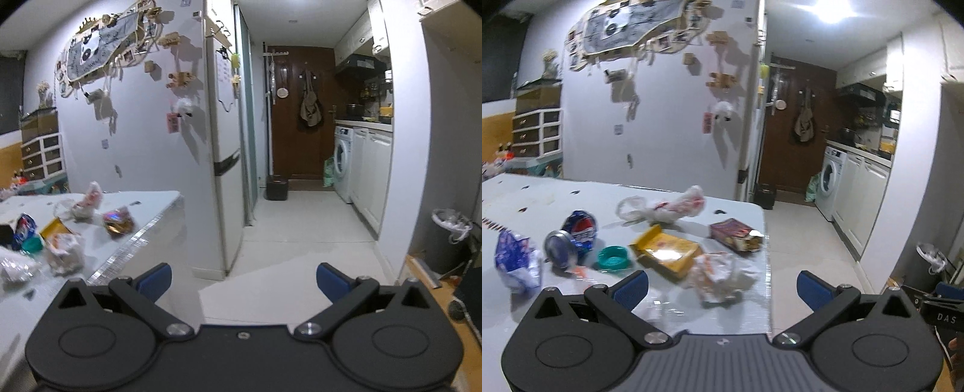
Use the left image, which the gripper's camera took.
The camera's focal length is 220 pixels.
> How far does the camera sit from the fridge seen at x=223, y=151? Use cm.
113.3 cm
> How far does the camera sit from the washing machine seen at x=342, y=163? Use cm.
231.9 cm
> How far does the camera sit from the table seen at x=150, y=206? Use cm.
45.9 cm
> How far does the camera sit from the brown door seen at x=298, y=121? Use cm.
281.3 cm
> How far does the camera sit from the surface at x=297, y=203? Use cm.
242.8 cm
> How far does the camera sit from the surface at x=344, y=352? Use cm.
4.4 cm
